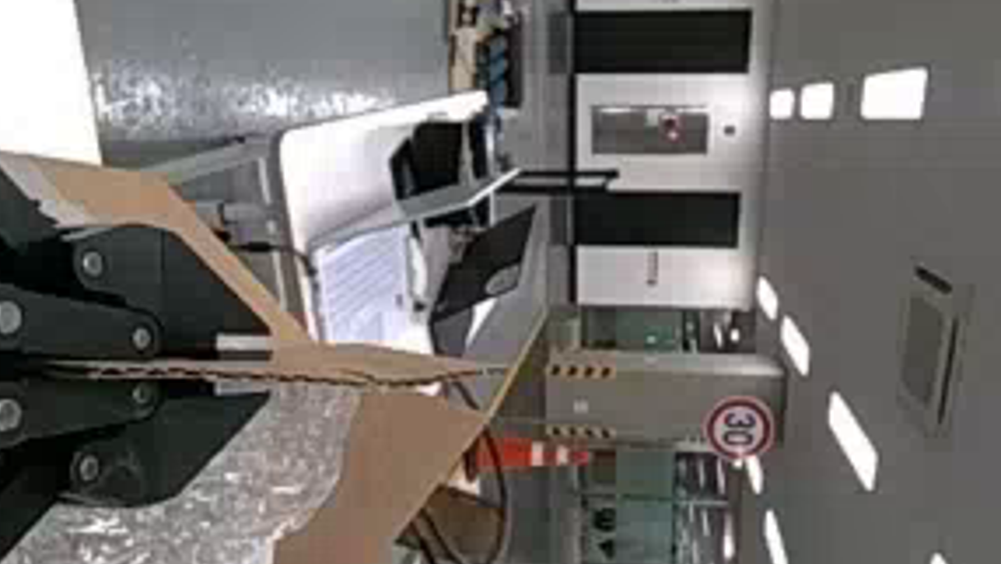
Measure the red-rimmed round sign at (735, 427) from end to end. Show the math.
True span ≈ 43.4 cm
Edges: (708, 427), (771, 427)
Span in the image = 771 - 708 = 63 px
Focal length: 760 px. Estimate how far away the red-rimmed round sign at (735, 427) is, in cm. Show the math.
Distance from the camera = focal length · true span / span in the image = 760 · 43.4 / 63 = 523.6 cm
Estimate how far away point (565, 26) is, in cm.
957.7
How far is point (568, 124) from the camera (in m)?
10.087
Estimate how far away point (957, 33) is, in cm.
383.5
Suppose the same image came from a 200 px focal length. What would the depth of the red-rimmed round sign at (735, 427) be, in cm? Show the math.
Distance from the camera = focal length · true span / span in the image = 200 · 43.4 / 63 = 137.8 cm
